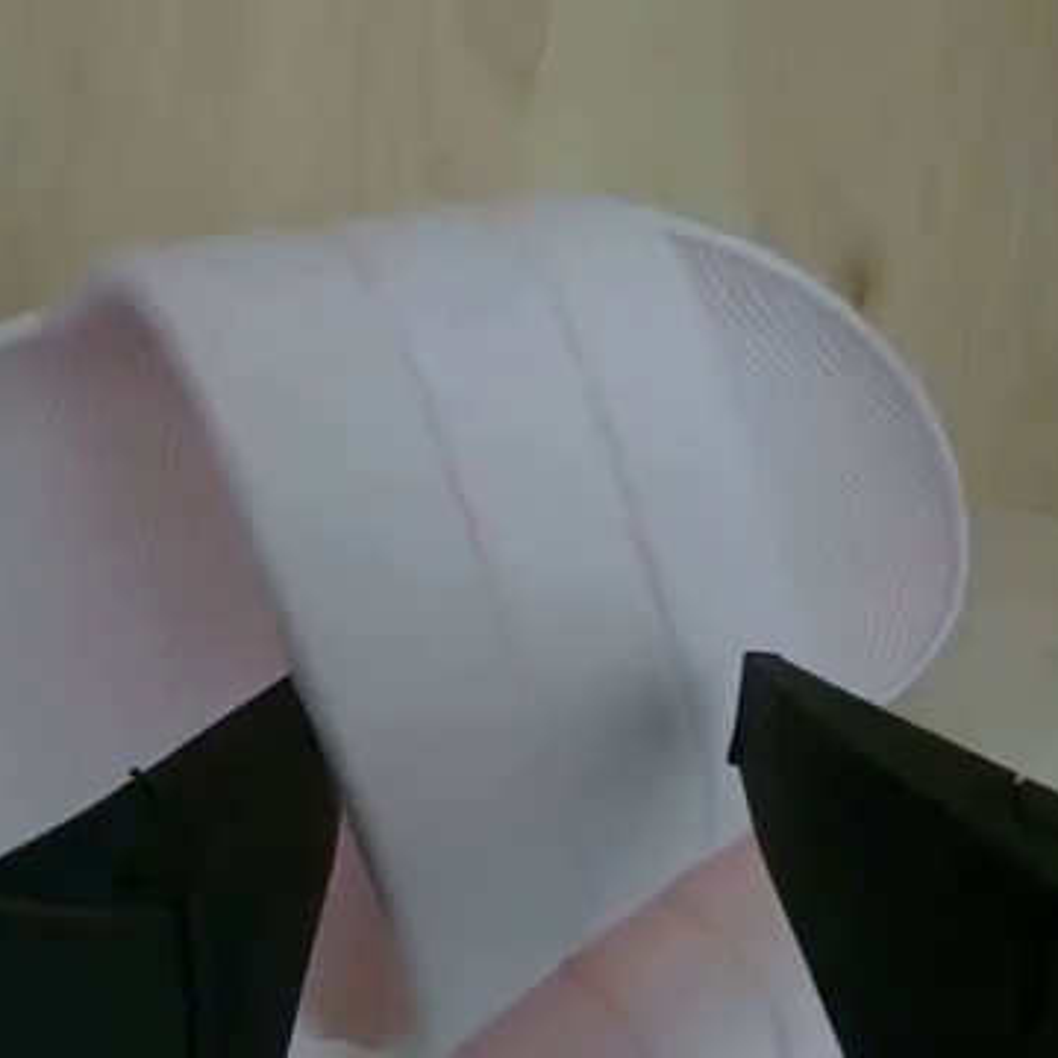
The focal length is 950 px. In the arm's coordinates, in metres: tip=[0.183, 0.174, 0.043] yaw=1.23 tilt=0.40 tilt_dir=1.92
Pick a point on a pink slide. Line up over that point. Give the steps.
Pink slide: pixel (462, 459)
Going straight down, the gripper lands at: (536, 695)
Error right in the image ≈ -0.007 m
Error up in the image ≈ 0.027 m
Image right, in the arm's axes = (cos(yaw), sin(yaw)) = (cos(1.23), sin(1.23)) = (0.334, 0.942)
Image up, in the arm's axes = (-sin(yaw), cos(yaw)) = (-0.942, 0.334)
Move = error right * image right + error up * image up = -0.007 * (0.334, 0.942) + 0.027 * (-0.942, 0.334) = (-0.028, 0.002) m
Target = tip + move = (0.183, 0.174) + (-0.028, 0.002) = (0.155, 0.176) m
Length of the move = sqrt((-0.028)^2 + 0.002^2) = 0.028 m
Lined up to begin with (within 0.02 m)? 0.028 >= 0.02, so no
